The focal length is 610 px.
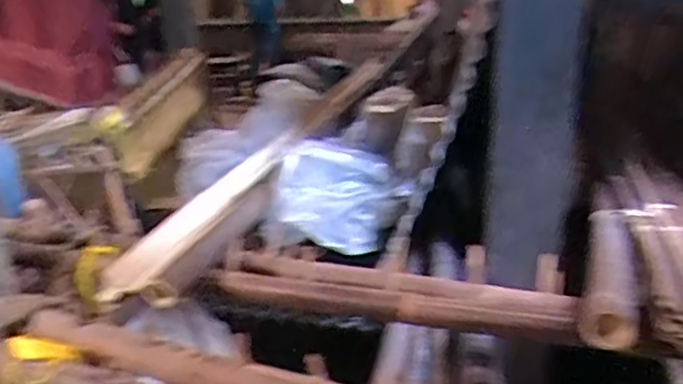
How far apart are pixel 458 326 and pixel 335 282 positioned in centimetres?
25.6

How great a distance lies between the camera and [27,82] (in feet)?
3.31

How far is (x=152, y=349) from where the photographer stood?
103.3 centimetres

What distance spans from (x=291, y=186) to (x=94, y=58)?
0.61 meters

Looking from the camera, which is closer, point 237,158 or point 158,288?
point 158,288

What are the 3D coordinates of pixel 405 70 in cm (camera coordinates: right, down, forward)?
(22.4, -42.1, 213.1)

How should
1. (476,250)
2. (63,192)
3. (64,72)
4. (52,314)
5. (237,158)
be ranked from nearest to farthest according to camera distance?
1. (64,72)
2. (52,314)
3. (476,250)
4. (237,158)
5. (63,192)

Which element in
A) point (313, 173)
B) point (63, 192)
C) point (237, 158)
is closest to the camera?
point (313, 173)

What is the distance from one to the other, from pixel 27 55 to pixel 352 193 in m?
0.81

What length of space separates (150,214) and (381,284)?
1.88m

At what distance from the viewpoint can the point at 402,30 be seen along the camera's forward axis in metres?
2.14

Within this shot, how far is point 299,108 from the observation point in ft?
5.95

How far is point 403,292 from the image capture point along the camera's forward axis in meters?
1.19

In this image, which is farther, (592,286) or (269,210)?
(269,210)

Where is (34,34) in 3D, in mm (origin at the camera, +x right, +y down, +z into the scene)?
(-479, -247, 957)

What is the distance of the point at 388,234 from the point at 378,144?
283 millimetres

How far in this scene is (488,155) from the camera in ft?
5.32

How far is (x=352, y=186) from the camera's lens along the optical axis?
1548 millimetres

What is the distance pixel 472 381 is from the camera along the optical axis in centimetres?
143.7

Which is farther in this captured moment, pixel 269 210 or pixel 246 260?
pixel 269 210

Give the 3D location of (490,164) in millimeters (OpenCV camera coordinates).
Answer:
(400, -74, 1642)

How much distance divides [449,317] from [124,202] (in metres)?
1.31

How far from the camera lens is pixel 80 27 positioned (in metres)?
0.95
